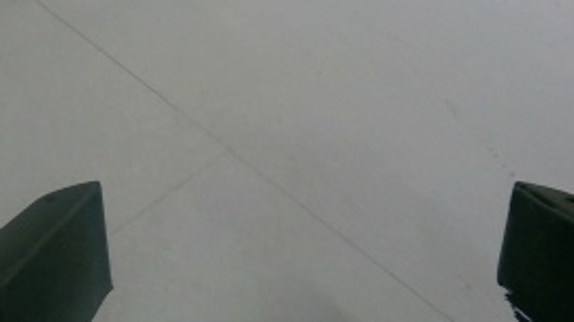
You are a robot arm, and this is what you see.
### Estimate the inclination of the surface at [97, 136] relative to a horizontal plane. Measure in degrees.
0

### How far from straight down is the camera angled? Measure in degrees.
40

